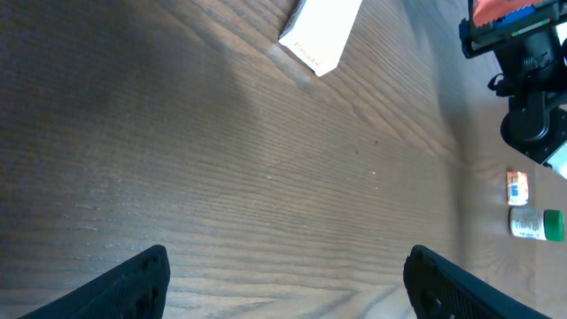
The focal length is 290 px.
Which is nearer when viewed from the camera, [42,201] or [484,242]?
[42,201]

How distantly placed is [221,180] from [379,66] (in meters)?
0.244

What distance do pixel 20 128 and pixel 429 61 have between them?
468 millimetres

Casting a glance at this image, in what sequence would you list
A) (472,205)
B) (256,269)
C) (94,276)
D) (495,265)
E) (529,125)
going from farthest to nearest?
(495,265), (472,205), (529,125), (256,269), (94,276)

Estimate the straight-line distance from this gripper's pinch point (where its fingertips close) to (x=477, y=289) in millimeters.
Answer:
54

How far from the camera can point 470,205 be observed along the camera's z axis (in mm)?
511

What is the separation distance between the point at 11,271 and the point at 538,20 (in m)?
0.452

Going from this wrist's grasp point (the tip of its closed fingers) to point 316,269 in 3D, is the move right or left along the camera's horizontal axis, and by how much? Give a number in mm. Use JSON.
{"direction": "right", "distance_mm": 29}

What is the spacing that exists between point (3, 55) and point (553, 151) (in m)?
0.463

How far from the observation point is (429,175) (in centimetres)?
41.4

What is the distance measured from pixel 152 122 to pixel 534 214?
0.777 m

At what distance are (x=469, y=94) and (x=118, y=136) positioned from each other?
0.579m

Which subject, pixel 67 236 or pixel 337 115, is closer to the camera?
pixel 67 236

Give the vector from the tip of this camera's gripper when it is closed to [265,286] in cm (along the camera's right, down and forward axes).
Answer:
(-1.5, 6.7, 13.3)

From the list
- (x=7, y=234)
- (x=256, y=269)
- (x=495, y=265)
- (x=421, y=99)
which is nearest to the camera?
(x=7, y=234)

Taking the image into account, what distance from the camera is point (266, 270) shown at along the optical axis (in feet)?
0.754

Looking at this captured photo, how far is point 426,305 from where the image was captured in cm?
8.4

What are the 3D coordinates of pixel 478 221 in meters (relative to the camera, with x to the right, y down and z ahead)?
(0.361, 0.116, 0.533)

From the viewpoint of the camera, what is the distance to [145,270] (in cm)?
8.3

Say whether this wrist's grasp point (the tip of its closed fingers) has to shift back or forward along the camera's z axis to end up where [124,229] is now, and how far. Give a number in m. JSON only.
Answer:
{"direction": "forward", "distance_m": 0.073}

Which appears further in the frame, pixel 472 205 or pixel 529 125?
pixel 472 205

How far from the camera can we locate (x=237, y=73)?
220 millimetres

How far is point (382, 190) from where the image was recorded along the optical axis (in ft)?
1.103

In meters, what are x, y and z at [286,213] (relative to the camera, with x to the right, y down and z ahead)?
(0.001, 0.046, 0.245)

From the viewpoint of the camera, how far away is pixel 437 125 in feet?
1.435

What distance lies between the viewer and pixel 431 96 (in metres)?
0.426

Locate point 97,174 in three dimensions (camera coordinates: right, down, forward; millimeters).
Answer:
(-106, 8, 160)
